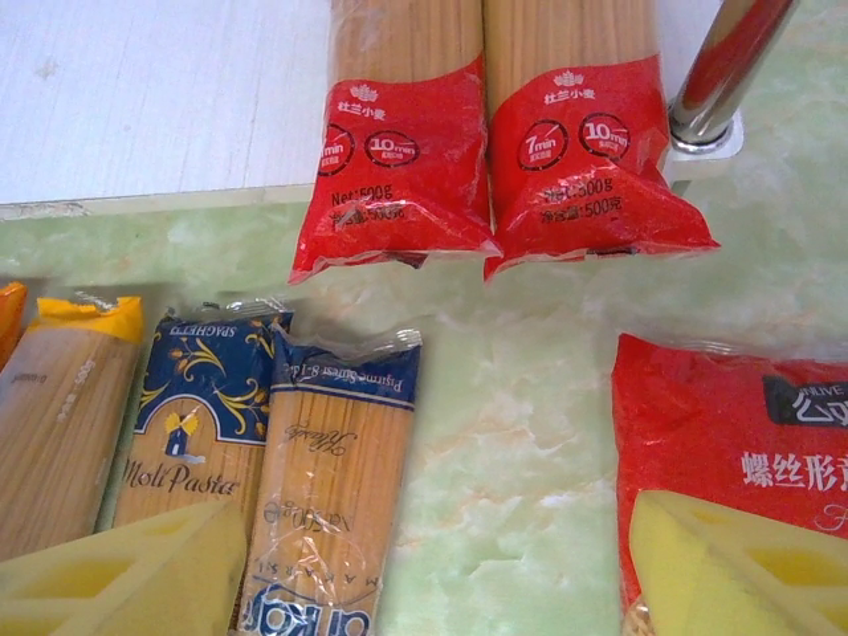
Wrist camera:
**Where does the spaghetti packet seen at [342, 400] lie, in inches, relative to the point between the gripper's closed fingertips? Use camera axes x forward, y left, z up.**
(6.3, 1.7, -0.1)

